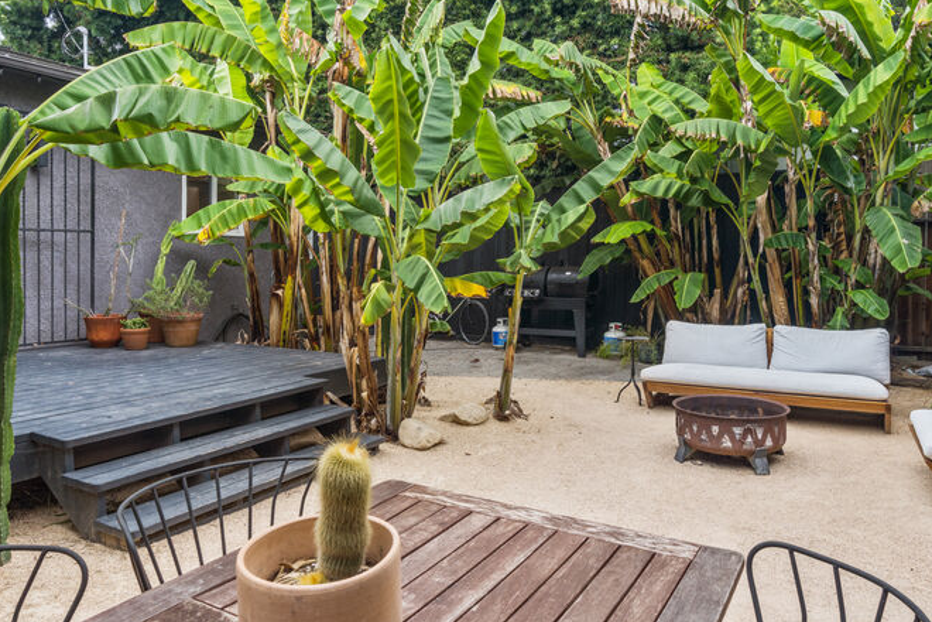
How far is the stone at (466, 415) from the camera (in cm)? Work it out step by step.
Edge pixels: (441, 415), (491, 415)
Physical size ~ 40.4 cm
Size in the image = 491 - 441 = 50 px
Focal length ~ 700 px
Distance = focal length * physical size / size in the image = 700 * 40.4 / 50 = 565.6 cm
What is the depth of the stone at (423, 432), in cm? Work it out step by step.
Edge pixels: (398, 429), (442, 442)
Physical size ~ 33.3 cm
Size in the image = sqrt((442 - 398)**2 + (442 - 429)**2) = 46 px
Distance = focal length * physical size / size in the image = 700 * 33.3 / 46 = 506.7 cm
